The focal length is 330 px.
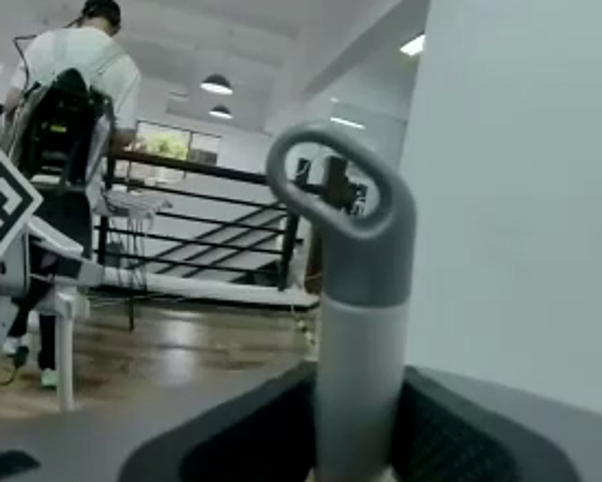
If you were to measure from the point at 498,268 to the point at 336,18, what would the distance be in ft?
9.441

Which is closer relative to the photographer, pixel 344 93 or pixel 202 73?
pixel 344 93

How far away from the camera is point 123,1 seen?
437.2 centimetres

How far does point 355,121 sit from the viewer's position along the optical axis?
15.993 feet

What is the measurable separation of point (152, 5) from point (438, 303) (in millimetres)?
5936

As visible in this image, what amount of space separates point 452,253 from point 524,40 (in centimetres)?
72.1

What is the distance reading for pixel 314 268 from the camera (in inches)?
107.30

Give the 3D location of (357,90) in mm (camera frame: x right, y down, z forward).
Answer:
(832, -2307, 4692)

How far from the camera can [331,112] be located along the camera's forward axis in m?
4.813

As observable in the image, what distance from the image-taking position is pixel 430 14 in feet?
4.122

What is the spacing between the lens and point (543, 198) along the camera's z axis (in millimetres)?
677

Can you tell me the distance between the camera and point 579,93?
567 mm

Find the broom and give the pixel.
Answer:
[353, 356]

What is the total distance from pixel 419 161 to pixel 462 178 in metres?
0.309

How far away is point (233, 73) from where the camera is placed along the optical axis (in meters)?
6.162

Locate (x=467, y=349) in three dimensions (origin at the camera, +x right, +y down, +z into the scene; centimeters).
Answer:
(48.9, 34.0, 90.5)

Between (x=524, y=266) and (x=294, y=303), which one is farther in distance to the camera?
(x=294, y=303)

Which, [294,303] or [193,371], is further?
[294,303]
